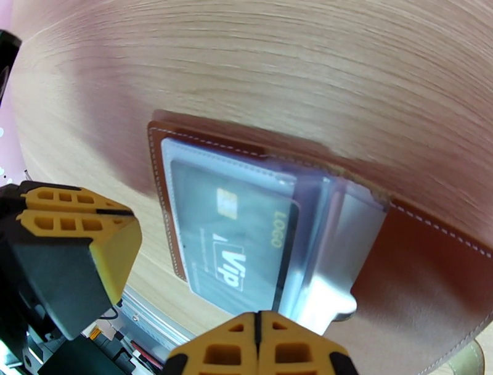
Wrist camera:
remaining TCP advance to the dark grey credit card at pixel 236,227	2.4cm
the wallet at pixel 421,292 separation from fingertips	6.7cm
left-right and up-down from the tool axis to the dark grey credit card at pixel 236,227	left by 0.9cm, then up by 2.8cm
